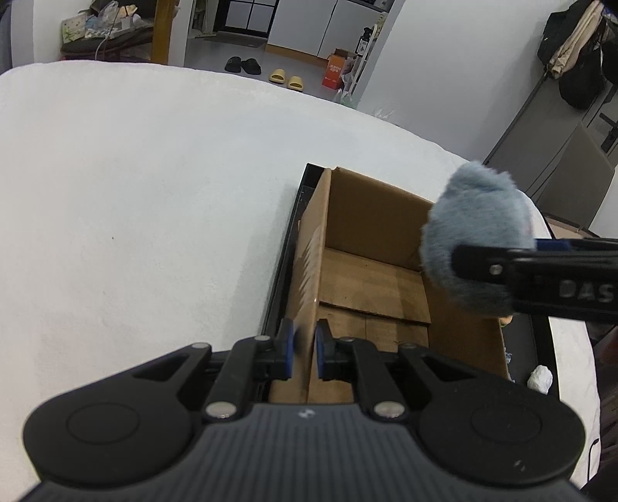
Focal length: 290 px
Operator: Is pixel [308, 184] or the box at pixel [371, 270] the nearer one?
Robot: The box at pixel [371, 270].
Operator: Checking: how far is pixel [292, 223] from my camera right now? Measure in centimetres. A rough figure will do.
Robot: 29 cm.
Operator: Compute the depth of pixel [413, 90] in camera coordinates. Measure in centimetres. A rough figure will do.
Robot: 129 cm.
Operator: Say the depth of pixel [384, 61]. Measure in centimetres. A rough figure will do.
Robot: 119 cm.
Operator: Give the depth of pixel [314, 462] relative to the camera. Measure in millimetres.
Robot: 43 mm.
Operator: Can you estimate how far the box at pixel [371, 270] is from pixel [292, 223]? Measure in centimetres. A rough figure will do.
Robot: 9 cm.
